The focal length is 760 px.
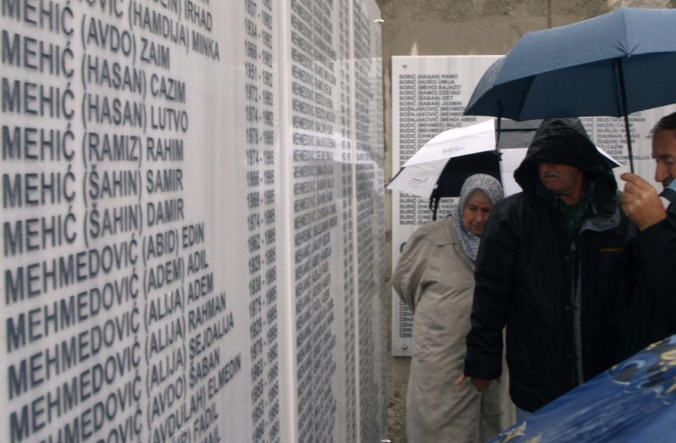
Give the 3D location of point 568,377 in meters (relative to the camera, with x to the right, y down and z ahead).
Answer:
(0.85, 0.57, 2.77)

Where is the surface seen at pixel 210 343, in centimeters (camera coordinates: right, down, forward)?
(-22, 21, 131)

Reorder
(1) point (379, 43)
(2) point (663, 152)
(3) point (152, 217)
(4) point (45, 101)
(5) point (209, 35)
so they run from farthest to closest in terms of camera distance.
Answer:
1. (1) point (379, 43)
2. (2) point (663, 152)
3. (5) point (209, 35)
4. (3) point (152, 217)
5. (4) point (45, 101)

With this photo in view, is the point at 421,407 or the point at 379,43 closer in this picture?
the point at 421,407

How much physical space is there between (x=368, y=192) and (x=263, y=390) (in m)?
2.13

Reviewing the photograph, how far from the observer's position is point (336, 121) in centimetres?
266

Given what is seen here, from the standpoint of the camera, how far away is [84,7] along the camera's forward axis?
2.93 feet

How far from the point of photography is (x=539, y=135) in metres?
2.85

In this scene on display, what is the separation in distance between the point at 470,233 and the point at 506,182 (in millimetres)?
454

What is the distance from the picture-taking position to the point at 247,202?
1.54 meters

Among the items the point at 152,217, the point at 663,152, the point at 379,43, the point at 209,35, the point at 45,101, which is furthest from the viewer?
the point at 379,43

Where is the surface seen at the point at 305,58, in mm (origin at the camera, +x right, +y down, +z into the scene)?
(-89, -457, 2112)

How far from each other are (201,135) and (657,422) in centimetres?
81

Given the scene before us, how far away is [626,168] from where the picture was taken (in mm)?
4659

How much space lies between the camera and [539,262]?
279 cm

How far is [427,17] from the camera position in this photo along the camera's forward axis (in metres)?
4.70

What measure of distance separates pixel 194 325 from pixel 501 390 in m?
2.75

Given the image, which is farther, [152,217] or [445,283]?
[445,283]

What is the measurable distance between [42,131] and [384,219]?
386cm

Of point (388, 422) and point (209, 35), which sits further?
point (388, 422)

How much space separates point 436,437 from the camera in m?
3.55

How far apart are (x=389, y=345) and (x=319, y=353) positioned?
263 centimetres

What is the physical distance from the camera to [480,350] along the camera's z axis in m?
3.09
